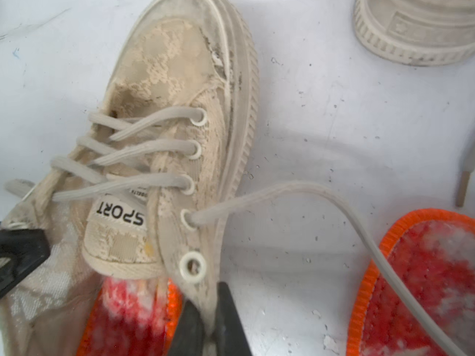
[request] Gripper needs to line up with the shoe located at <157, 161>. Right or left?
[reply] left
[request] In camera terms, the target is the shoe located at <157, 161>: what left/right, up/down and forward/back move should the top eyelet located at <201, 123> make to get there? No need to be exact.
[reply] left: 2 cm, down: 2 cm and back: 1 cm
